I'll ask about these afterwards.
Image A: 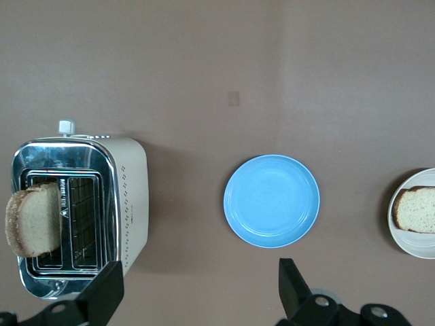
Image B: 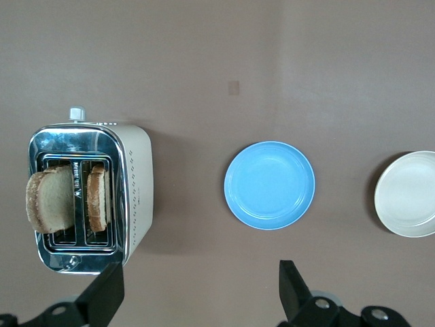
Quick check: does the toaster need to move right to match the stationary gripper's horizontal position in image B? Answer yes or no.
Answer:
yes
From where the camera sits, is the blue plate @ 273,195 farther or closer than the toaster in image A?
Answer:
farther
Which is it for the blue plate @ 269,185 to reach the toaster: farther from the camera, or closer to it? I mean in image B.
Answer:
closer
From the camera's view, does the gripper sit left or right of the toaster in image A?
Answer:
right
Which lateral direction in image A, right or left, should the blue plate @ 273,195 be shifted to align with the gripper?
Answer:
left
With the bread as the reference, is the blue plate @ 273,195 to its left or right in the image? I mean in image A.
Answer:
right
